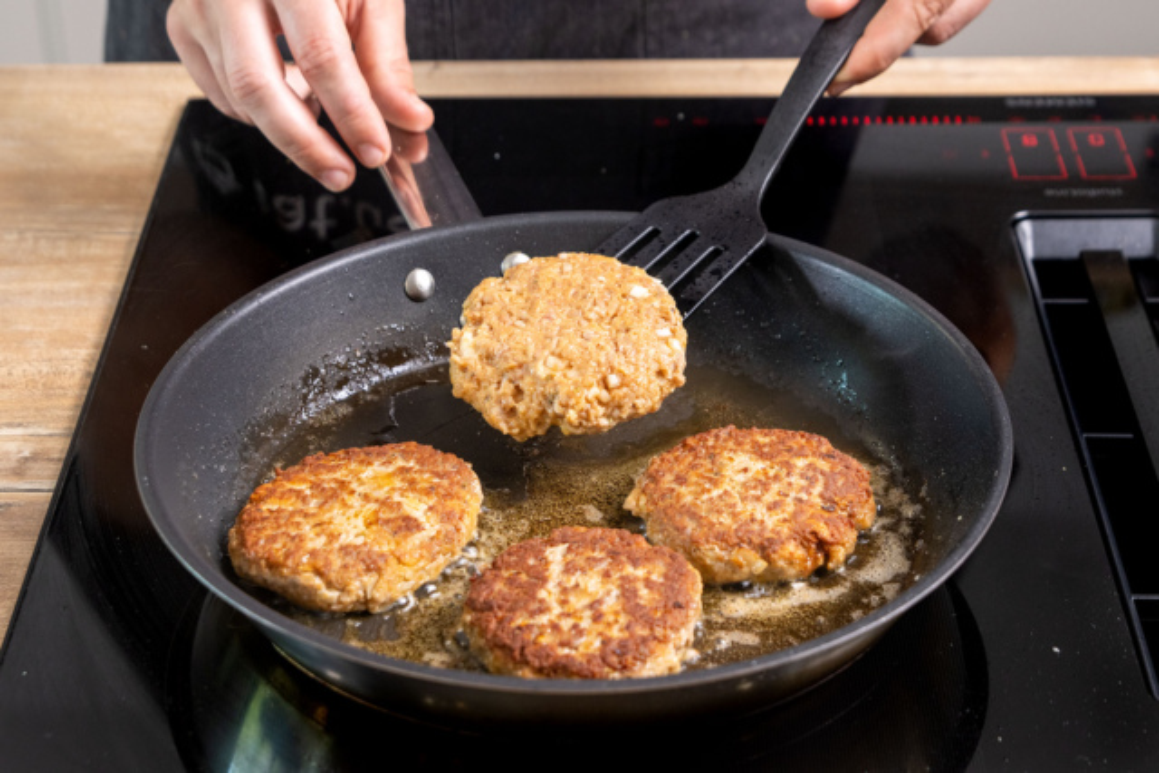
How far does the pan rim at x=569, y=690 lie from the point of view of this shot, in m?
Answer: About 0.481 m from the camera.
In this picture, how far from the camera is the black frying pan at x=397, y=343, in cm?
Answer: 69.4 cm from the camera.
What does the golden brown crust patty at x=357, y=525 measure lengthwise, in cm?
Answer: It measures roughly 8.7 cm.
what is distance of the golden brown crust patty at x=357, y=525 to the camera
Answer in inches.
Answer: 23.2 in.
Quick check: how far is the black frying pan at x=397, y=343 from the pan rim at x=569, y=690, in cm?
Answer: My estimate is 24.6 cm.
